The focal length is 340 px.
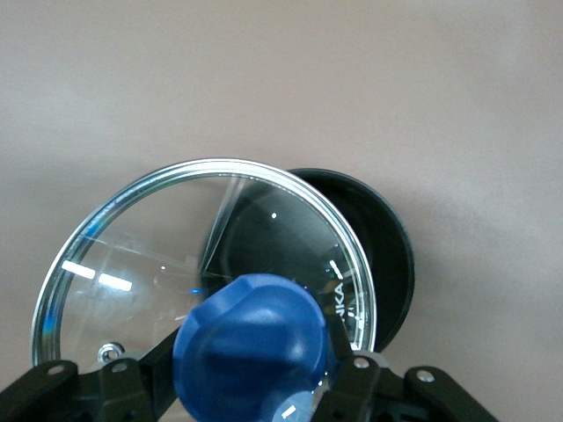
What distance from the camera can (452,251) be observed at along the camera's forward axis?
35.8cm

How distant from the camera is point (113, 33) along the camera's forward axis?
0.324m

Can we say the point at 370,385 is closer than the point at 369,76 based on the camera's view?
Yes

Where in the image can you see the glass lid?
[159, 255]

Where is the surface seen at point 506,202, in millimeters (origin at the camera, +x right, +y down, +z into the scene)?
(236, -13, 359)

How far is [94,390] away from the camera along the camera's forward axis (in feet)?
0.332

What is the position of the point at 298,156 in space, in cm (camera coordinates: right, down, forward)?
(1.4, -5.9, 34.2)

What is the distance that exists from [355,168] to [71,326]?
27.5 cm

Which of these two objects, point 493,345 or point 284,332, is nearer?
point 284,332

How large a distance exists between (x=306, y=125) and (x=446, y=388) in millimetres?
280

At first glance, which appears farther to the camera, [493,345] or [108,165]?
[493,345]

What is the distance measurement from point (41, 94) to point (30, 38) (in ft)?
0.172

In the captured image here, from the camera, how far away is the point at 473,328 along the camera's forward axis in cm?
36.4

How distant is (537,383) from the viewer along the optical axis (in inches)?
14.65

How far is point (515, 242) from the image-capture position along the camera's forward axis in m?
0.362

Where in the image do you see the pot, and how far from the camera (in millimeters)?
[392,265], 318 millimeters

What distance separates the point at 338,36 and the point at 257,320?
31.0cm

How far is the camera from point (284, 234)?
24.5 cm

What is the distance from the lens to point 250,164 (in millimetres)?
206
